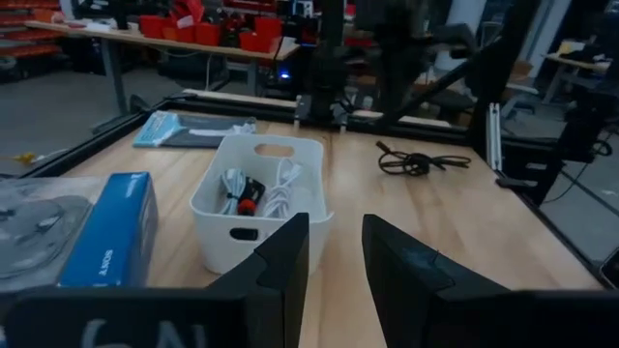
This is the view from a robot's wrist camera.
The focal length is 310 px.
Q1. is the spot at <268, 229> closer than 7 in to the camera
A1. No

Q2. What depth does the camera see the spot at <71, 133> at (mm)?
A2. 2189 mm, roughly.

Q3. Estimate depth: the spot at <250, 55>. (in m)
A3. Close to 1.817 m.

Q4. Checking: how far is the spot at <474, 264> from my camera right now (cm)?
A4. 37.1 cm from the camera.

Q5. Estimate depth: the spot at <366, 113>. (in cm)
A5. It's 80.3 cm away.

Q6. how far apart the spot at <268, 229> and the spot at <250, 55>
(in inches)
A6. Around 68.2 in.

